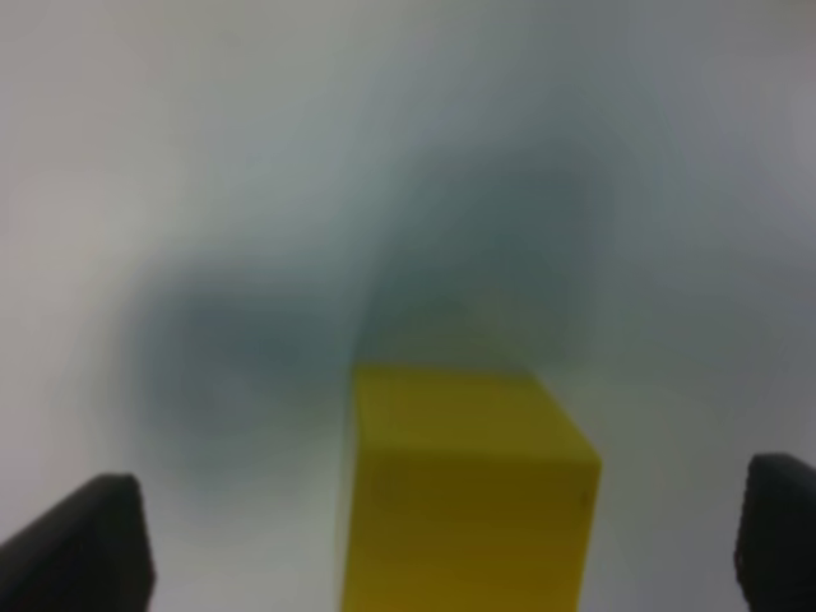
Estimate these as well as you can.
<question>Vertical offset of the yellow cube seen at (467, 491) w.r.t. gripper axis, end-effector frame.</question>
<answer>Up: 0.4 cm</answer>
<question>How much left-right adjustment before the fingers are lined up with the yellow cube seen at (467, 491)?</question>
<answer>Right: 0.6 cm</answer>
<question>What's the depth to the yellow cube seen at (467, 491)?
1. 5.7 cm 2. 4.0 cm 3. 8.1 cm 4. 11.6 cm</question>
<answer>4</answer>
